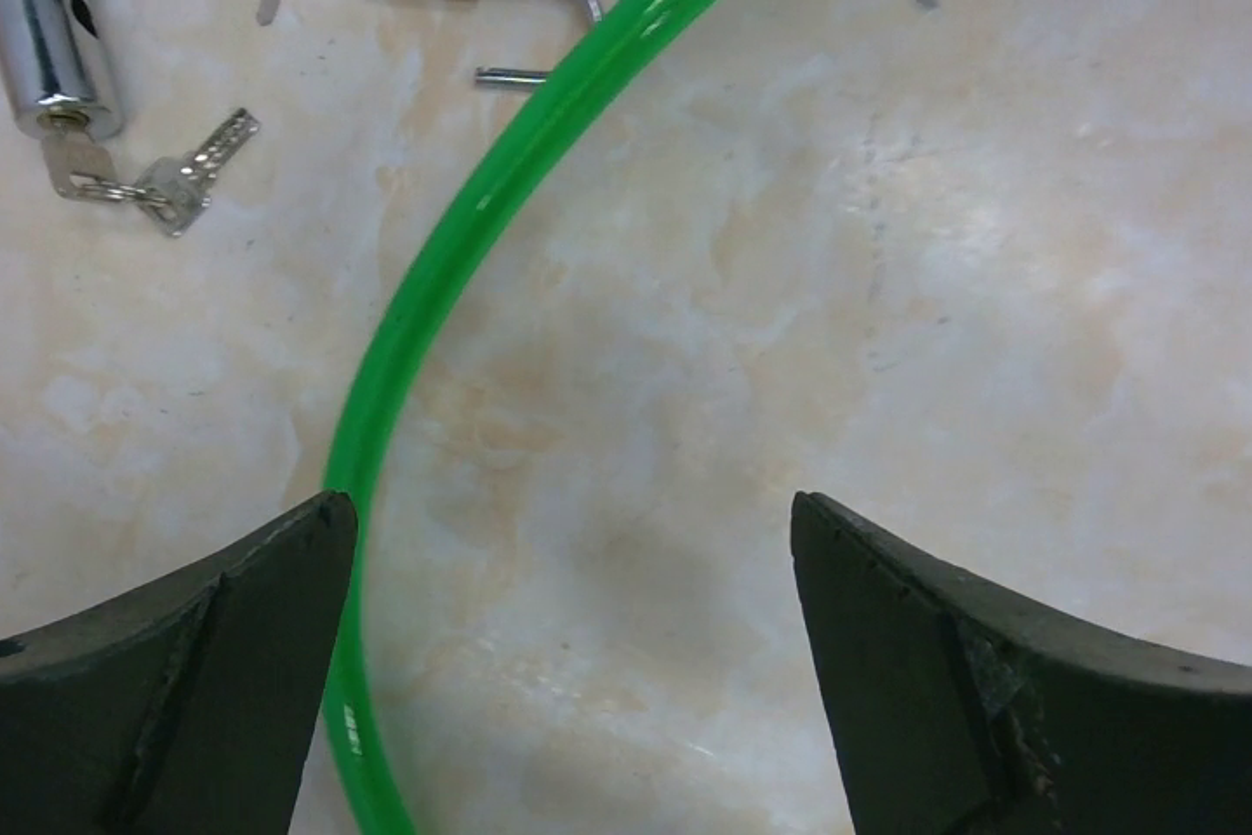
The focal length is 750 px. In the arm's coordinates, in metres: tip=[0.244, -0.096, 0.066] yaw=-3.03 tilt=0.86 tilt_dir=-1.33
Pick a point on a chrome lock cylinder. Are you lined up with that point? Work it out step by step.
Chrome lock cylinder: at (49, 61)
Going straight down, the gripper lands at: (603, 484)
Offset right in the picture ≈ -0.138 m
Offset up in the picture ≈ 0.109 m
Picture right, in the arm's axes = (cos(yaw), sin(yaw)) = (cos(-3.03), sin(-3.03)) = (-0.994, -0.111)
Picture up, in the arm's axes = (-sin(yaw), cos(yaw)) = (0.111, -0.994)
Move = offset right × picture right + offset up × picture up = -0.138 × (-0.994, -0.111) + 0.109 × (0.111, -0.994) = (0.149, -0.093) m
Target = tip + move = (0.244, -0.096) + (0.149, -0.093) = (0.393, -0.189) m
Distance to move = √(0.149² + (-0.093)²) = 0.176 m
Lined up (within 0.02 m)? 0.176 ≥ 0.02, so no
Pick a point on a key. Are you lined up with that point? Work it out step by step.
Key: at (84, 160)
Going straight down, the gripper lands at: (603, 484)
Offset right in the picture ≈ -0.135 m
Offset up in the picture ≈ 0.087 m
Picture right, in the arm's axes = (cos(yaw), sin(yaw)) = (cos(-3.03), sin(-3.03)) = (-0.994, -0.111)
Picture up, in the arm's axes = (-sin(yaw), cos(yaw)) = (0.111, -0.994)
Move = offset right × picture right + offset up × picture up = -0.135 × (-0.994, -0.111) + 0.087 × (0.111, -0.994) = (0.144, -0.071) m
Target = tip + move = (0.244, -0.096) + (0.144, -0.071) = (0.388, -0.167) m
Distance to move = √(0.144² + (-0.071)²) = 0.161 m
Lined up (within 0.02 m)? 0.161 ≥ 0.02, so no
